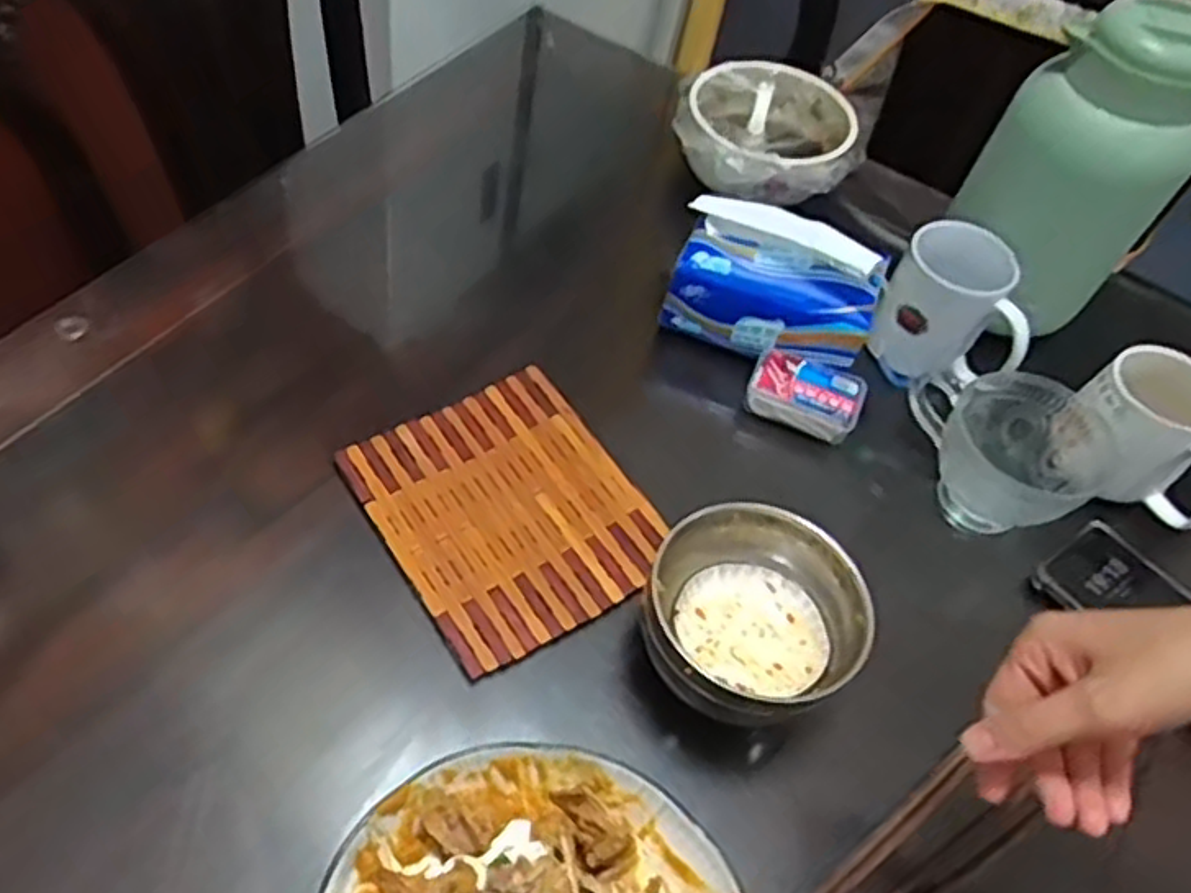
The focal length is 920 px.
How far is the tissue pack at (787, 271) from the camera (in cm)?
73.5
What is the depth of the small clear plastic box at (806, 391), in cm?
72.7
